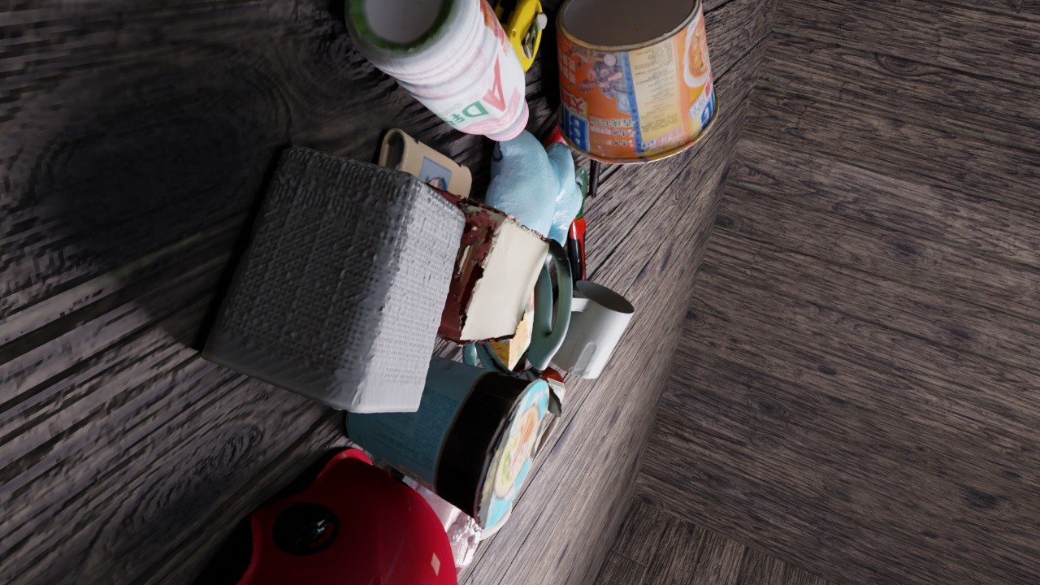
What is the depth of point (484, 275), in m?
0.465
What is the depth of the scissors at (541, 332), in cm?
62.3
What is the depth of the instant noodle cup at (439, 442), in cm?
53.8
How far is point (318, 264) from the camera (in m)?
0.342
